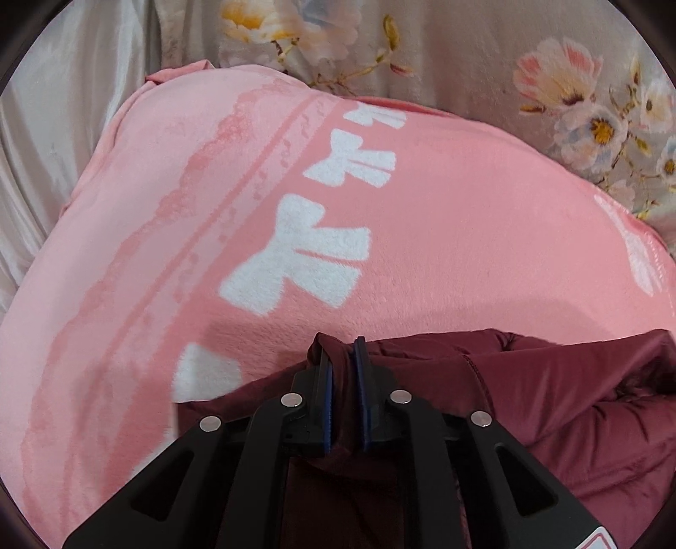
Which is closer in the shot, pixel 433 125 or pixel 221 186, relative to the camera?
pixel 221 186

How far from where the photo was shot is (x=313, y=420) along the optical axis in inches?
2.90

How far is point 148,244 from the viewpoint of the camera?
187 mm

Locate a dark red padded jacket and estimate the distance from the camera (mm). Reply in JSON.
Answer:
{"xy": [549, 392], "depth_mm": 100}

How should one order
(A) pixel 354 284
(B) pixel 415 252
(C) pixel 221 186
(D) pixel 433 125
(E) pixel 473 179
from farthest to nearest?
1. (D) pixel 433 125
2. (E) pixel 473 179
3. (C) pixel 221 186
4. (B) pixel 415 252
5. (A) pixel 354 284

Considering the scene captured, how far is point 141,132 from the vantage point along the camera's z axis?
233 mm

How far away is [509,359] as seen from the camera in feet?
0.389

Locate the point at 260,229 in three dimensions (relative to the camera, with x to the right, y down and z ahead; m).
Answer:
(-0.064, -0.044, 0.204)

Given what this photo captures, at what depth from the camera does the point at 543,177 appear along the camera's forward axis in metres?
0.308

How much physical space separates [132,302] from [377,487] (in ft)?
0.662

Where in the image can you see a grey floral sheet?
(549, 63)

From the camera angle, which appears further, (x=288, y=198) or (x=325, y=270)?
(x=288, y=198)

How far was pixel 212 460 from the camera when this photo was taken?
0.170 feet

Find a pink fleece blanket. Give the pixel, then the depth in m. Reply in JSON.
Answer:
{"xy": [443, 218], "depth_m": 0.241}

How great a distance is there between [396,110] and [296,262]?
0.367m

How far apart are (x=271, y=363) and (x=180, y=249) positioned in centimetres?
12.7

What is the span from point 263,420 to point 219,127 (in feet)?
1.043

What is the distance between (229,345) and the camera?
0.473 feet

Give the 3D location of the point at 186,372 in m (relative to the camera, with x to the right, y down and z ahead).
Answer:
(-0.090, 0.052, 0.130)

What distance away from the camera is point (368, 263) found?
0.196 metres
